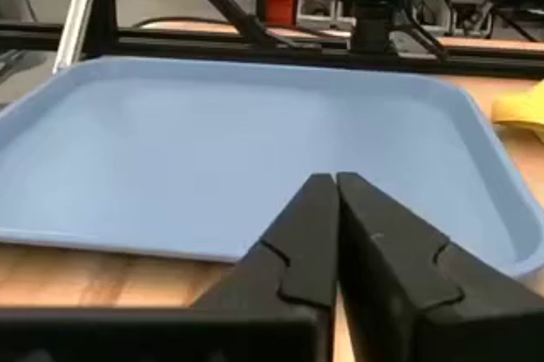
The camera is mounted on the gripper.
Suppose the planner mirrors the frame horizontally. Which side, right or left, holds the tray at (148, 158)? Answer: right
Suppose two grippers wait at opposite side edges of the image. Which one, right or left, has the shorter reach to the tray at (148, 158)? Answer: left
